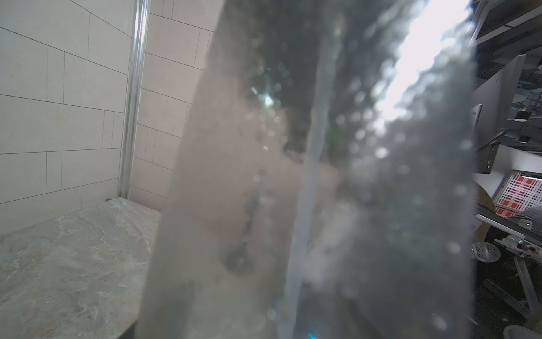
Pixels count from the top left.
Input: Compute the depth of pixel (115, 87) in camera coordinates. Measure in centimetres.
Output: Pixel (115, 87) sits about 65.1 cm away.
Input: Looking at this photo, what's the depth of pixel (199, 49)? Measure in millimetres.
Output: I'd estimate 658 mm.
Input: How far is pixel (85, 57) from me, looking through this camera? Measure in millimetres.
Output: Depth: 543 mm.
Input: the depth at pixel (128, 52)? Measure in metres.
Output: The camera is 0.652 m from pixel (128, 52).
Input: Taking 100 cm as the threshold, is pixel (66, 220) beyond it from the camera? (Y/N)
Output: N
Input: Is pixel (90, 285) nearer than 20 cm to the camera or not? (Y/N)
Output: N
